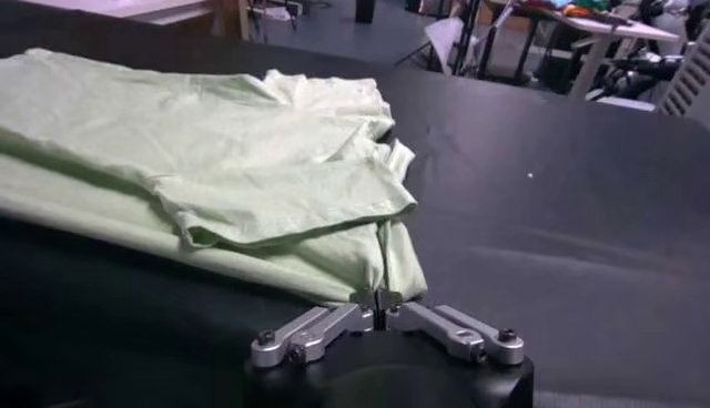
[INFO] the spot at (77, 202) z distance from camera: 11 in
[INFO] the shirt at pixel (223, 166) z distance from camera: 13 in
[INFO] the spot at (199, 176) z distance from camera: 12 in
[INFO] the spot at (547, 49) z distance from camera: 136 in
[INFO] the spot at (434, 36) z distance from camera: 118 in
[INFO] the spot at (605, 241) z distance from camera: 13 in
